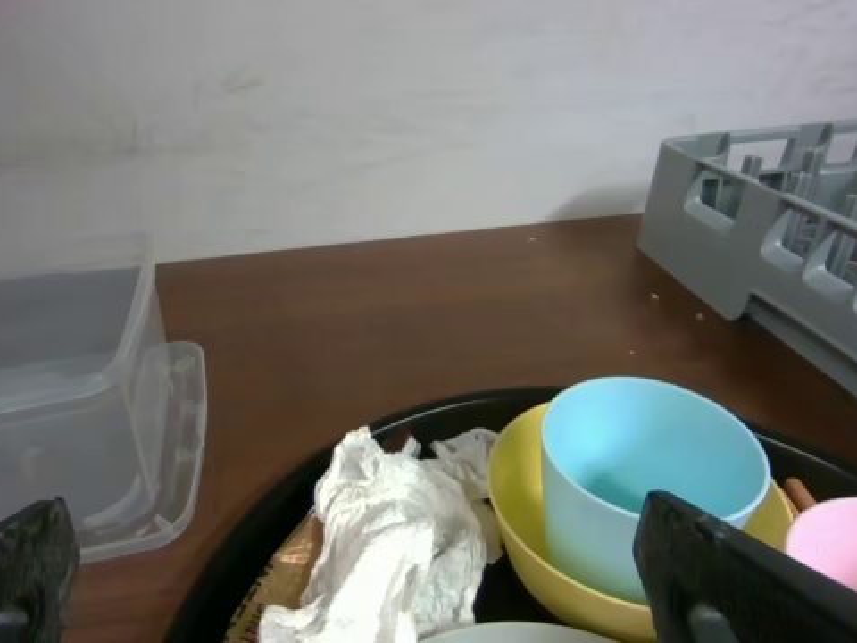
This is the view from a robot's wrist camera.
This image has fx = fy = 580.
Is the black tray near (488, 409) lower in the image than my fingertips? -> No.
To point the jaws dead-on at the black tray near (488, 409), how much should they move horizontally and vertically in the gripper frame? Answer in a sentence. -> You'd move 0.077m to the right and 0.129m down.
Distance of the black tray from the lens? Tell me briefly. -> Approximately 0.350m.
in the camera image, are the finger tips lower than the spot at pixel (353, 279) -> Yes.
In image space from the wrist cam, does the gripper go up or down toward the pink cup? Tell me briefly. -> Should be down.
